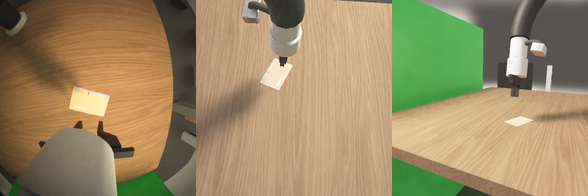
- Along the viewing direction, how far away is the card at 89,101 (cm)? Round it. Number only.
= 21
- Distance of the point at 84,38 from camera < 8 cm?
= No.
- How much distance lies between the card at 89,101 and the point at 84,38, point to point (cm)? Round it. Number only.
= 15
